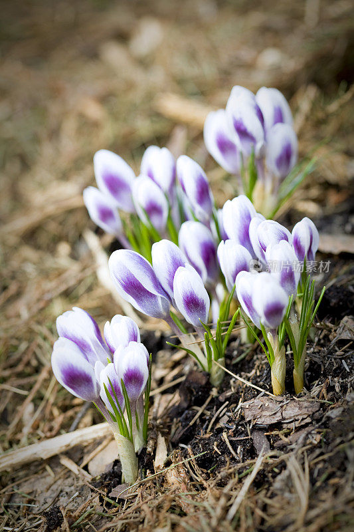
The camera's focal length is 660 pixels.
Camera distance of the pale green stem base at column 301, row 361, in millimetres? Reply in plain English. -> The distance from the camera to the pale green stem base at column 301, row 361 comes out to 317 mm.
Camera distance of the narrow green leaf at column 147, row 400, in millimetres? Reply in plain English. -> The distance from the camera to the narrow green leaf at column 147, row 400 comes out to 327 mm.
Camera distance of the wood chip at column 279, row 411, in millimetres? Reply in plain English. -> The distance from the camera to the wood chip at column 279, row 411 comes out to 313 mm.
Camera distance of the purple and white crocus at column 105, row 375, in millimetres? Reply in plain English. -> The distance from the camera to the purple and white crocus at column 105, row 375 comes out to 309 mm.
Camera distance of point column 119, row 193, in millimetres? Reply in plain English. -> The distance from the camera to point column 119, row 193 comes out to 396 mm.
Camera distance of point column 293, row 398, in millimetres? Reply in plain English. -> The distance from the camera to point column 293, row 398 comes out to 315 mm.
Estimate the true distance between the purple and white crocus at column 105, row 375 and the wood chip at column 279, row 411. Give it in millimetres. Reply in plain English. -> A string stretched from the purple and white crocus at column 105, row 375 to the wood chip at column 279, row 411 would measure 84 mm.
